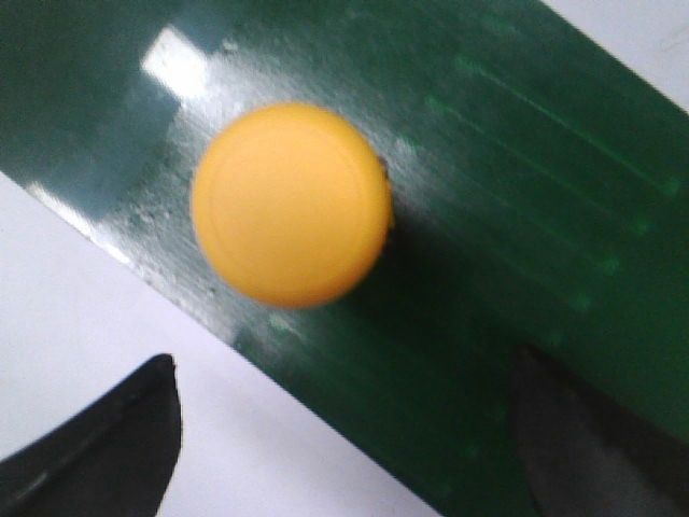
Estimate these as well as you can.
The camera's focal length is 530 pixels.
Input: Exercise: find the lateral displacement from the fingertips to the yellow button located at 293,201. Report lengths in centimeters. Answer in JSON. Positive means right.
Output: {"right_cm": -1.1}
